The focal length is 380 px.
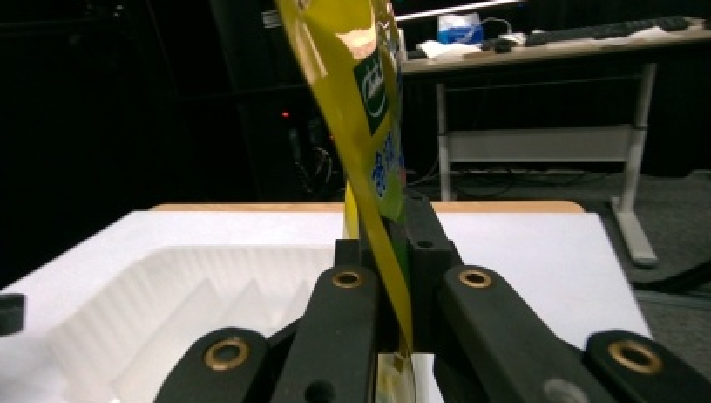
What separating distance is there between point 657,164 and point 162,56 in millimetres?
2237

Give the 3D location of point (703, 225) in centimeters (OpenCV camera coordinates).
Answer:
(134.7, 9.5, 145.3)

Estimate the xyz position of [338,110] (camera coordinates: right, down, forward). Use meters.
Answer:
(-0.003, -0.015, 0.063)

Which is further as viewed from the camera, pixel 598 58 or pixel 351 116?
pixel 598 58

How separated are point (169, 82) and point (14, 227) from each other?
2.392ft

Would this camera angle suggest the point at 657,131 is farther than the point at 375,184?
Yes

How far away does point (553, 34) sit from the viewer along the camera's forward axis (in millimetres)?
1261

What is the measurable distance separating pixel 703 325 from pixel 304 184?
66.69 inches

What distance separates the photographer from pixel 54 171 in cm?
118.8

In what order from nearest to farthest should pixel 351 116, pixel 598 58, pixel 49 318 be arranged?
pixel 351 116 < pixel 49 318 < pixel 598 58

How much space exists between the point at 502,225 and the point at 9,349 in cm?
59.3

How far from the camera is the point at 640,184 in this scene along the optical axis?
1.793 m

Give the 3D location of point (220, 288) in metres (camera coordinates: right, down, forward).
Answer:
(-0.140, 0.091, 0.392)

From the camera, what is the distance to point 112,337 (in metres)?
0.336

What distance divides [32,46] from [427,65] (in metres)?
1.193

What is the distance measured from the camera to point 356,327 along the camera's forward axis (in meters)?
0.061

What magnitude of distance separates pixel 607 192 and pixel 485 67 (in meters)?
1.054

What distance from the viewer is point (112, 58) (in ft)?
4.413

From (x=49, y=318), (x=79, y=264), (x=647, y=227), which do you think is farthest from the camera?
(x=647, y=227)

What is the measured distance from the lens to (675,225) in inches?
58.23

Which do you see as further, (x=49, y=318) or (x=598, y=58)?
(x=598, y=58)

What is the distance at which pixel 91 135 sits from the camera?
1291mm

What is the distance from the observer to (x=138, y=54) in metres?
1.400
